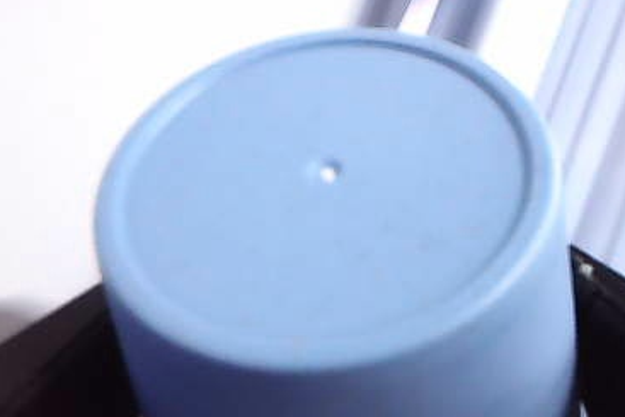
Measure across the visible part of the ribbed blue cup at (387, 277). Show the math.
Real size ~ 5.5 cm
Edges: (103, 277), (573, 277)
Size in the image = 573 - 103 = 470 px
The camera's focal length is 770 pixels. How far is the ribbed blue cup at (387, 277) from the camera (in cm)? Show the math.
Distance from the camera = focal length * real size / size in the image = 770 * 5.5 / 470 = 9.0 cm
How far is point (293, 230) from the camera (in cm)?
8.8
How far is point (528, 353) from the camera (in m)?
0.086
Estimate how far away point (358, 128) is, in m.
0.097
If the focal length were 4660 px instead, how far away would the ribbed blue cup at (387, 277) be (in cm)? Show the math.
Distance from the camera = focal length * real size / size in the image = 4660 * 5.5 / 470 = 54.5 cm
